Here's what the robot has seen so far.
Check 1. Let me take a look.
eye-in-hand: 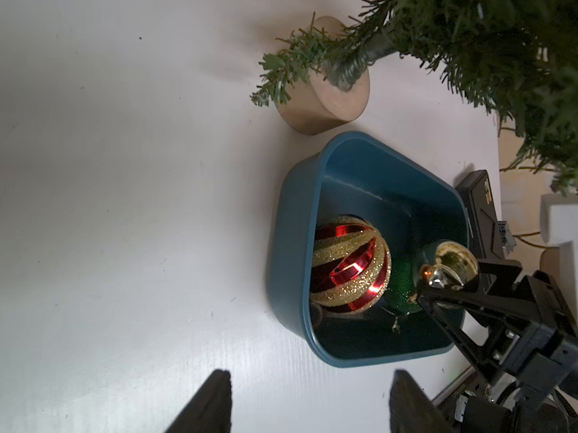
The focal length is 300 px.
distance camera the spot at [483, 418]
38.9 centimetres.
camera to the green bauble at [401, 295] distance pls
30.6 centimetres.
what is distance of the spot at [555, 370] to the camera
19.4 centimetres.
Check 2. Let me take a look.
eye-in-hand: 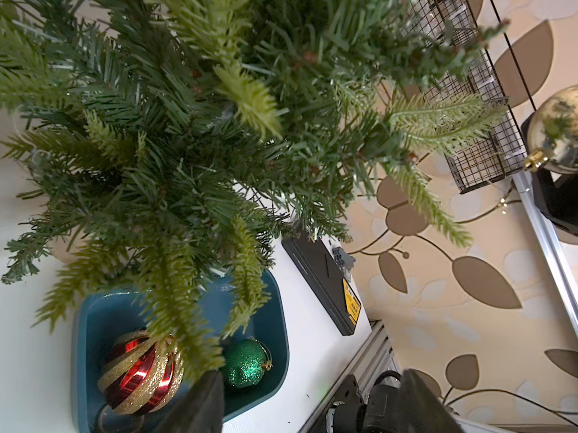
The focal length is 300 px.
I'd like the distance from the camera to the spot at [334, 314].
61.0 centimetres.
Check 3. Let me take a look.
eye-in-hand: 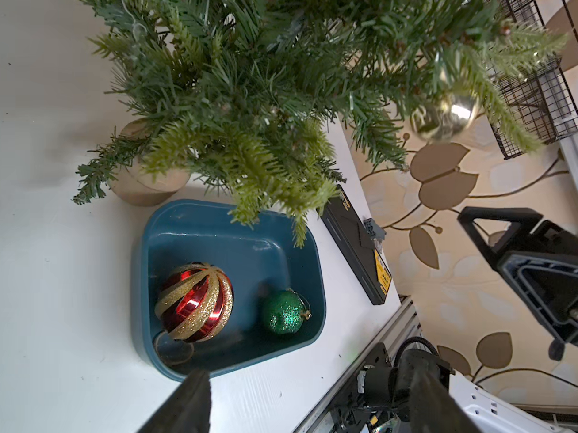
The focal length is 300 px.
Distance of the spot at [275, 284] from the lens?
44.8 centimetres.
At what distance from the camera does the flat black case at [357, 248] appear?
59.9 centimetres.
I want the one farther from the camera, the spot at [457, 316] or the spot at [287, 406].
The spot at [457, 316].
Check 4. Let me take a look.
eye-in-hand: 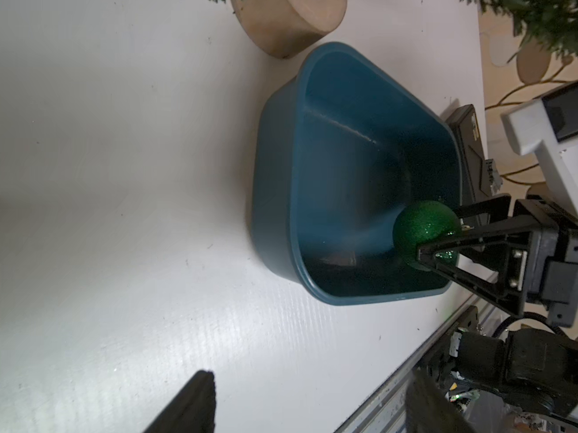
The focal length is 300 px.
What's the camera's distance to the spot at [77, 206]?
16.1 centimetres.
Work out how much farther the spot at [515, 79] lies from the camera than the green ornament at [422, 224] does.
31.2 centimetres.
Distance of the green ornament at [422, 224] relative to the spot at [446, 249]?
3.0 centimetres.
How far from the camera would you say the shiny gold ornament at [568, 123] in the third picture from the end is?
19.0 centimetres.
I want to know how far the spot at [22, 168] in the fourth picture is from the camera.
14.8 centimetres.
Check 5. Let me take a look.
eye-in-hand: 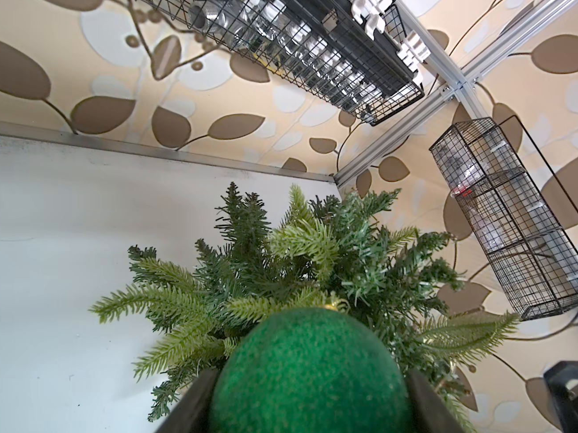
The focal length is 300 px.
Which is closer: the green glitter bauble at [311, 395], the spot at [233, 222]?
The green glitter bauble at [311, 395].
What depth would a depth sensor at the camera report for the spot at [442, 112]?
72.9 centimetres.
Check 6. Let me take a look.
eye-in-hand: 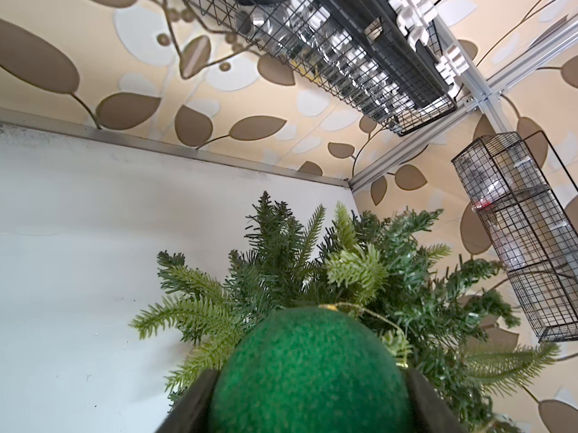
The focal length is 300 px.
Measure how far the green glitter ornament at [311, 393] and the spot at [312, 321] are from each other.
1.7 centimetres.
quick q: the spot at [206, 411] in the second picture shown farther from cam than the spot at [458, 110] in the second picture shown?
No.
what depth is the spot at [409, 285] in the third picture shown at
76.5 centimetres.
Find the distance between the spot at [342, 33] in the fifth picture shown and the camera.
29.1 centimetres.
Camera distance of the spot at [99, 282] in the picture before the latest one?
42.0 centimetres.
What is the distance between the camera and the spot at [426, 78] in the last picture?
31.5 centimetres.
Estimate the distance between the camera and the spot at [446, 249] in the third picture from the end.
23.5 centimetres.
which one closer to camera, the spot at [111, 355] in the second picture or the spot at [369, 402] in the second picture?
The spot at [111, 355] in the second picture.
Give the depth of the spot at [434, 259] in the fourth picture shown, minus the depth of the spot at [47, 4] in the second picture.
8.6 centimetres.
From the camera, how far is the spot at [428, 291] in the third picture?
73.5 centimetres.
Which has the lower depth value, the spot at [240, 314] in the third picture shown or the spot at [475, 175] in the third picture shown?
The spot at [240, 314] in the third picture shown.
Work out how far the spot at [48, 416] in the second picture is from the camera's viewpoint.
27.8 centimetres.
